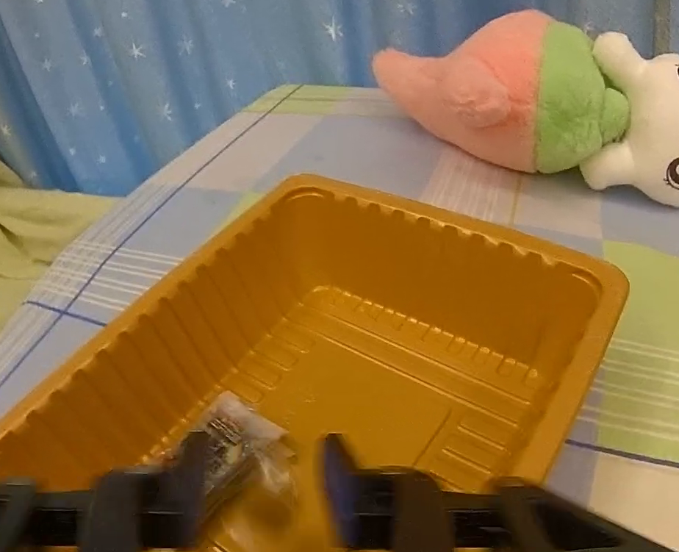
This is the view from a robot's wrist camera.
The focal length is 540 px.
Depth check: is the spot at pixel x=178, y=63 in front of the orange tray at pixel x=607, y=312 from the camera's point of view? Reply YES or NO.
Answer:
NO
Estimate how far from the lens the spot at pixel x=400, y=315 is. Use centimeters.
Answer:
about 33.1cm
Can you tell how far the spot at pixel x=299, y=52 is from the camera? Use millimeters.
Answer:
about 711mm
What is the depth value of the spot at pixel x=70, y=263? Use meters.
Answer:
about 0.428m
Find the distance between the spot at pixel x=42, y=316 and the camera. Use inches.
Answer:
about 15.0in
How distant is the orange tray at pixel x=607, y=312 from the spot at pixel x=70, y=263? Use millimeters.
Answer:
about 403mm
